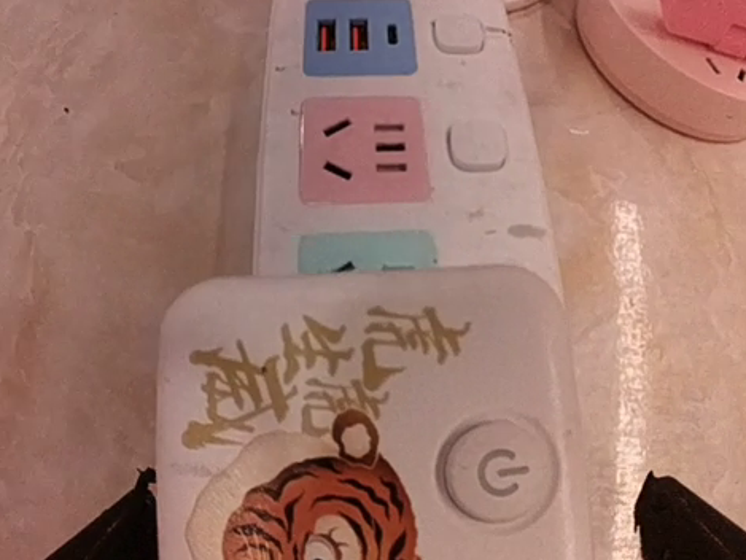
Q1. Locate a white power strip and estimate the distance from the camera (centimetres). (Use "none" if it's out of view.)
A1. <393, 131>, 15 cm

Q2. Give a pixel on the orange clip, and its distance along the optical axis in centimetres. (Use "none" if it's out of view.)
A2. none

